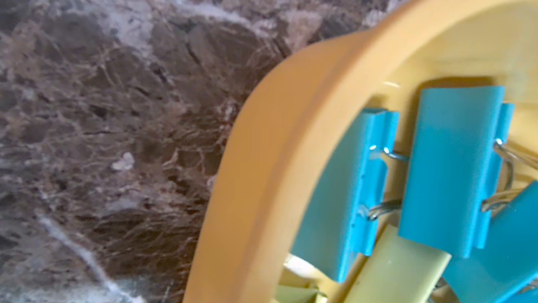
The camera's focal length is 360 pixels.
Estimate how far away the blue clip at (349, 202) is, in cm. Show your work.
Actual span ~ 5.2 cm
Edges: (323, 272), (384, 110)
Apparent span = sqrt((384 - 323)**2 + (272 - 110)**2) = 173 px
Distance = focal length * actual span / apparent span = 360 * 5.2 / 173 = 10.8 cm
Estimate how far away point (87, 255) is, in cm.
11.8
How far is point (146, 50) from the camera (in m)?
0.10
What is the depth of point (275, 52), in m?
0.12
